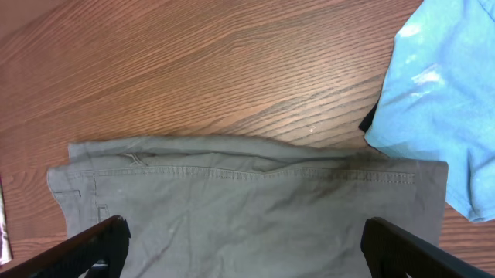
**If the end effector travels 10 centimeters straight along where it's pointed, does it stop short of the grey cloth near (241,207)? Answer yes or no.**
yes

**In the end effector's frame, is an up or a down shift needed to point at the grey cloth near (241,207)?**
down

